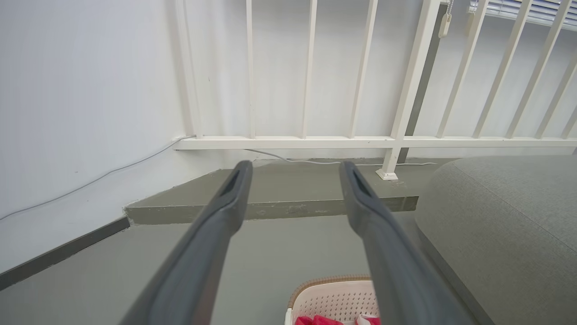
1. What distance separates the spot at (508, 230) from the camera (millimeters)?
407 millimeters
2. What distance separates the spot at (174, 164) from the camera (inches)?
32.0 inches
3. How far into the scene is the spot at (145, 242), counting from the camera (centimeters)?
69.0 centimeters
